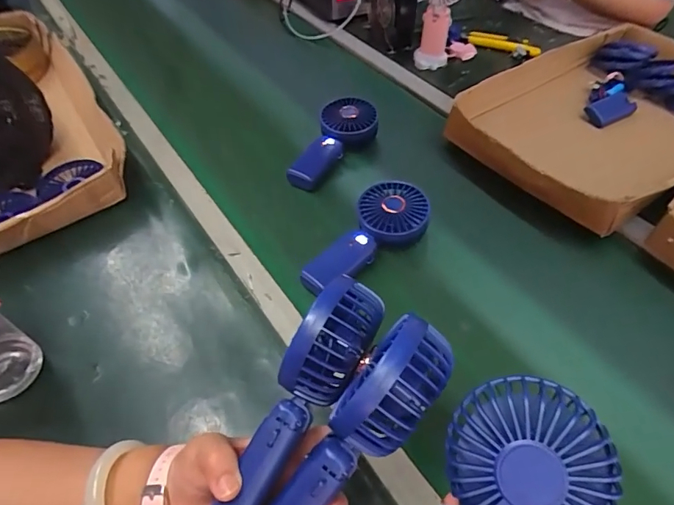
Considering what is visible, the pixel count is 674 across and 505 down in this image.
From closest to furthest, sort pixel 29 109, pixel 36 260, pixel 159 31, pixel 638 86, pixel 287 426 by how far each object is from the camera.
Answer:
1. pixel 287 426
2. pixel 36 260
3. pixel 29 109
4. pixel 638 86
5. pixel 159 31

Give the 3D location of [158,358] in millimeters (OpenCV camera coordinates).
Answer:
(-173, 103, 437)

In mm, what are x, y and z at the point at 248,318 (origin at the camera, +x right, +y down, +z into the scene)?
(-91, 69, 461)

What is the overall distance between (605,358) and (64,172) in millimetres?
694

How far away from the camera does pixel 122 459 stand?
0.33 meters

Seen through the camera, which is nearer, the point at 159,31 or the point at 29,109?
the point at 29,109

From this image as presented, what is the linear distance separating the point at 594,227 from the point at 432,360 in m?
0.39

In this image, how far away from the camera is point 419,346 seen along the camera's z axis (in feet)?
0.83

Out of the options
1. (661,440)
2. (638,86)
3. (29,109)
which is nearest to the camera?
(661,440)

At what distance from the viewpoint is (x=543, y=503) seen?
8.27 inches

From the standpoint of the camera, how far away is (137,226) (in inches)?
21.76

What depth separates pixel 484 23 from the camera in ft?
3.09

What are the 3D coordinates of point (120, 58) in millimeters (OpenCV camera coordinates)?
(-465, -418, 977)

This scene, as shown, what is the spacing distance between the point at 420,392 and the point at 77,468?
25.6 centimetres

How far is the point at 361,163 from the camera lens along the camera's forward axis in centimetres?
64.9

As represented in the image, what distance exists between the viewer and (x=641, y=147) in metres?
0.76

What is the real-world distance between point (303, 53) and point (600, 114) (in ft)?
1.87

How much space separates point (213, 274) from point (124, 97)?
15.85 inches

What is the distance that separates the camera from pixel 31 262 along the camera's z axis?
0.52m

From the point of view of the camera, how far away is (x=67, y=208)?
0.53 m

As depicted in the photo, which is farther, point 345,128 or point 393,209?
point 345,128

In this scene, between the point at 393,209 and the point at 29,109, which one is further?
the point at 29,109

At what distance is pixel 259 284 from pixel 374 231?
0.14 metres
